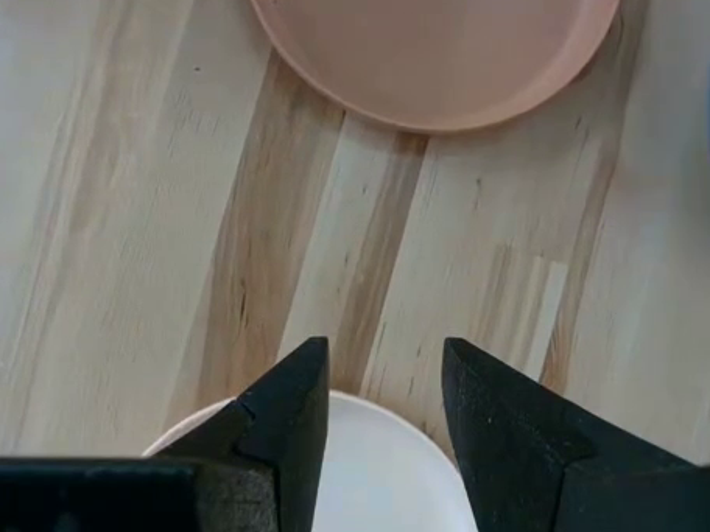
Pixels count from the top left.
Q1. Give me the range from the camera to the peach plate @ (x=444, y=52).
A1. Its depth is about 0.260 m.

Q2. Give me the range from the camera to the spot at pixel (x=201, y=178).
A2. Its depth is about 0.247 m.

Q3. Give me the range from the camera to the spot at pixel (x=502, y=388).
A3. Its depth is about 0.080 m.

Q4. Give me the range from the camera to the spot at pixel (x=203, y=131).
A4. Its depth is about 0.248 m.

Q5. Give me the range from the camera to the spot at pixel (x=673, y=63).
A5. Its depth is about 0.271 m.

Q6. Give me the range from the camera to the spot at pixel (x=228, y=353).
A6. Its depth is about 0.245 m.

